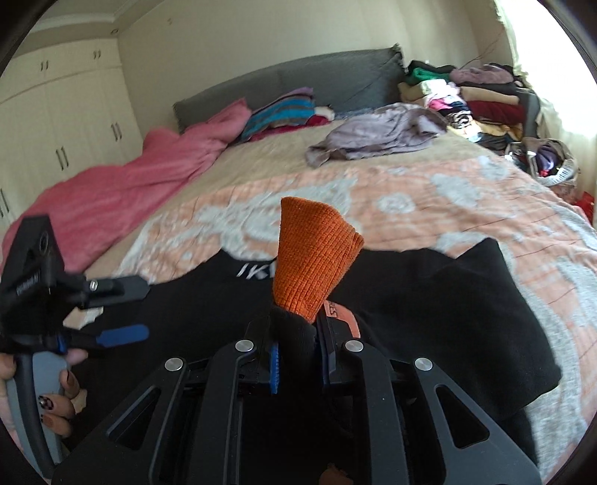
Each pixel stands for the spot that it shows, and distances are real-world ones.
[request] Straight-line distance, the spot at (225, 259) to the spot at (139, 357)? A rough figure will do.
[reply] 0.16 meters
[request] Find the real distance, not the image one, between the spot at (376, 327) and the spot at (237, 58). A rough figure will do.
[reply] 2.42 meters
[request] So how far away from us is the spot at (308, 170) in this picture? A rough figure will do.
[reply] 0.60 meters
